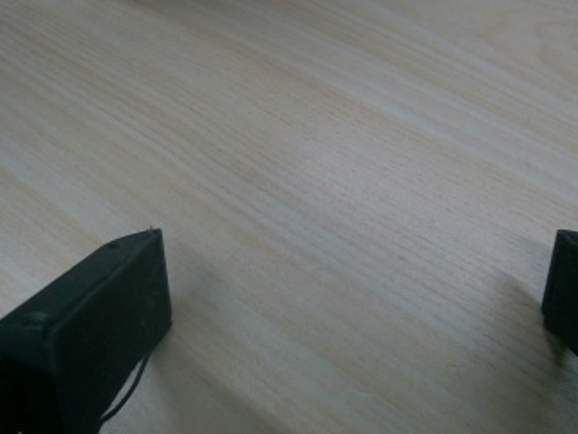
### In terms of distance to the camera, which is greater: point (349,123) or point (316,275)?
point (349,123)

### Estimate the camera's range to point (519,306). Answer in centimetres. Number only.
9.4

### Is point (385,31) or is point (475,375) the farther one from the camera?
point (385,31)

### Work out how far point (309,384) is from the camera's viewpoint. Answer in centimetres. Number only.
9.0

